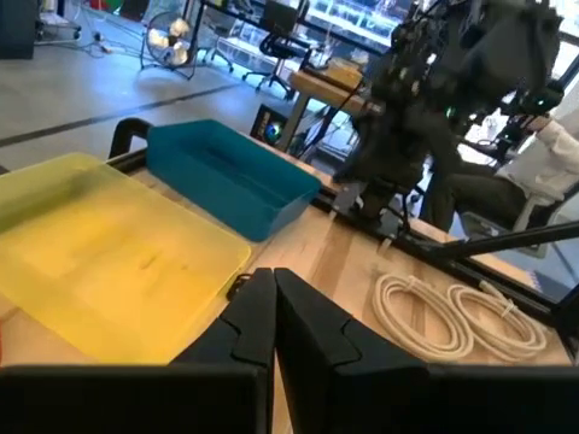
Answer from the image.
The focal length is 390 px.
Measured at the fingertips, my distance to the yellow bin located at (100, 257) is 369 millimeters.
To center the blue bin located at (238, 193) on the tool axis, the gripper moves 13 millimeters left and 96 millimeters down.
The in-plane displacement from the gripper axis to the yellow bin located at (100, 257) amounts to 167 millimeters left and 133 millimeters down.
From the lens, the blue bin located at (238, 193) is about 549 millimeters away.
